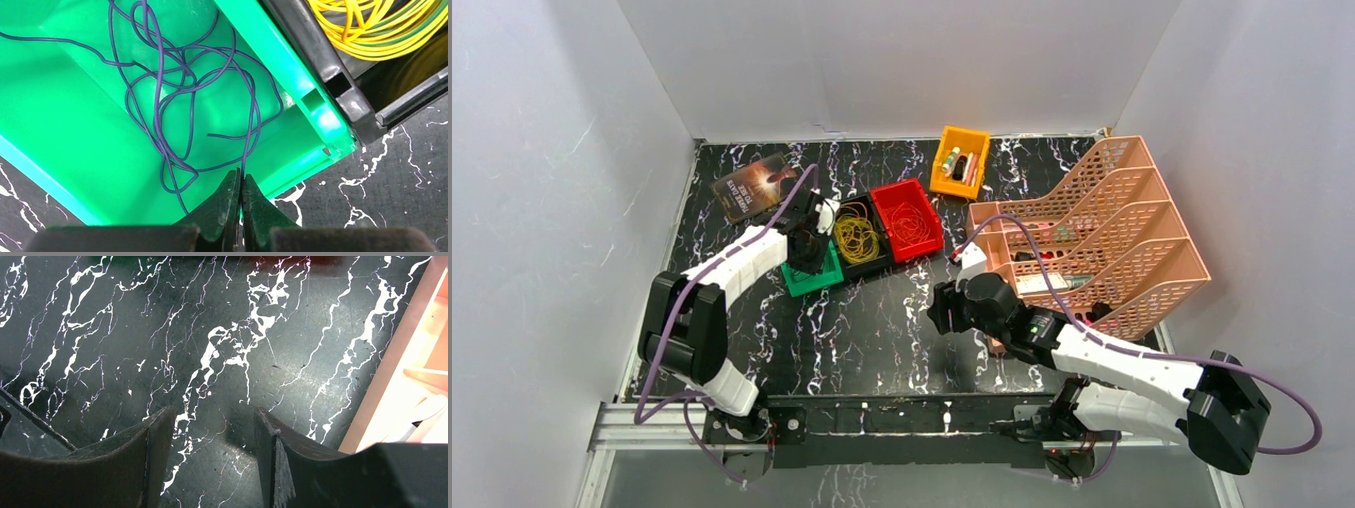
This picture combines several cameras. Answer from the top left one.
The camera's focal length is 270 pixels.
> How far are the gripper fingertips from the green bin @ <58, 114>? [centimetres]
9.9
